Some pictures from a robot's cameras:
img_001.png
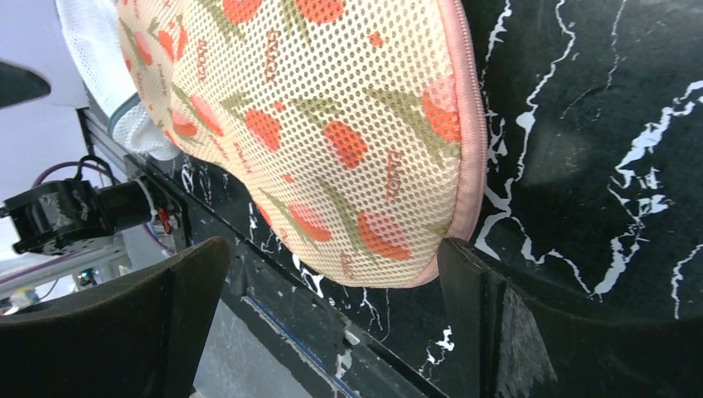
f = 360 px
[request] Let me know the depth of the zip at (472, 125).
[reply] 0.119 metres
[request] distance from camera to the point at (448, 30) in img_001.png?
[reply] 0.111 metres
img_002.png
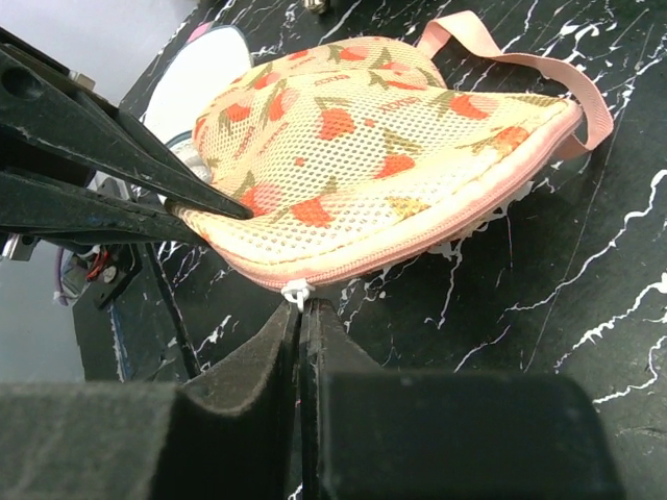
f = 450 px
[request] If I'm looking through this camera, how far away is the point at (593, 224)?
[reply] 0.224 metres
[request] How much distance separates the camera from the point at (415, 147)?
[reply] 0.187 metres
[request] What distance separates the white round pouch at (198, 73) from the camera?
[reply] 0.422 metres
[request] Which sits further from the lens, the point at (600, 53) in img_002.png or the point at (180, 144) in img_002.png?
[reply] The point at (180, 144) in img_002.png
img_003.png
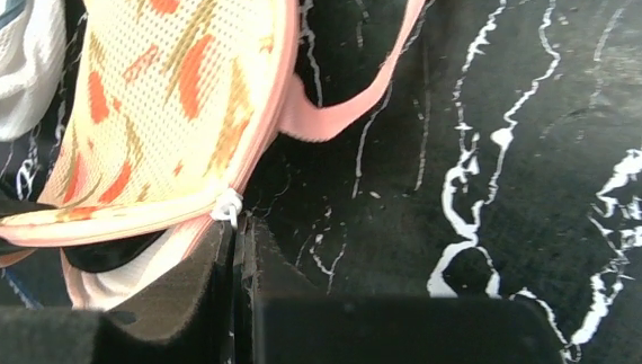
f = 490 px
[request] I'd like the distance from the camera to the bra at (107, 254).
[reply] 0.206 metres
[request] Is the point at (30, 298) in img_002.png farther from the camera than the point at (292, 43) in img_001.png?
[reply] Yes
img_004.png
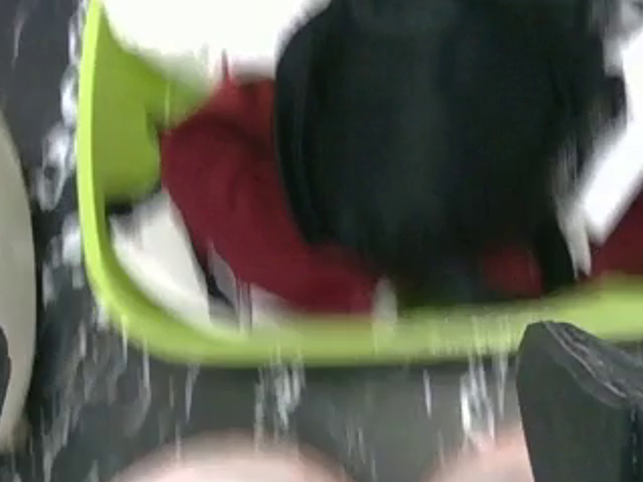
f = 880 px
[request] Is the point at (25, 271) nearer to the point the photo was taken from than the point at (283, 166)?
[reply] No
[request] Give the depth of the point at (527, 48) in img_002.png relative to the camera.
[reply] 0.289 metres
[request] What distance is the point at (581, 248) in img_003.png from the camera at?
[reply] 0.181 metres
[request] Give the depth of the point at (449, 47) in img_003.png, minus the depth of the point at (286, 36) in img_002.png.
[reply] -0.273 metres
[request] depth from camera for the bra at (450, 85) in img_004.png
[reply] 0.377 metres
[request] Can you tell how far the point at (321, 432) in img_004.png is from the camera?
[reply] 0.438 metres
